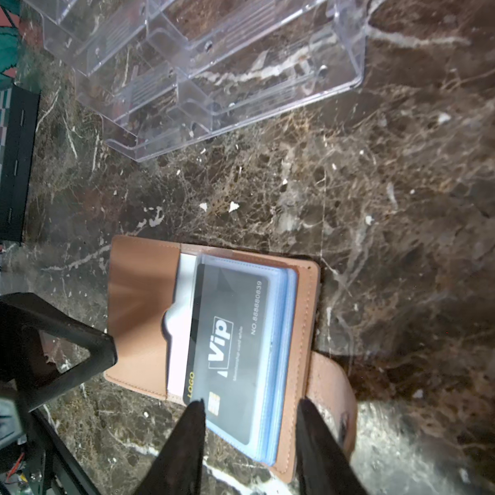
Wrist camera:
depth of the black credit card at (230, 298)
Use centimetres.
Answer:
16.2
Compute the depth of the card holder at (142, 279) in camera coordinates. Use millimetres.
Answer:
201
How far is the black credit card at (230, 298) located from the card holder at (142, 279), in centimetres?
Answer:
7.7
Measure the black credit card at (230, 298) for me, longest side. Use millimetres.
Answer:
86
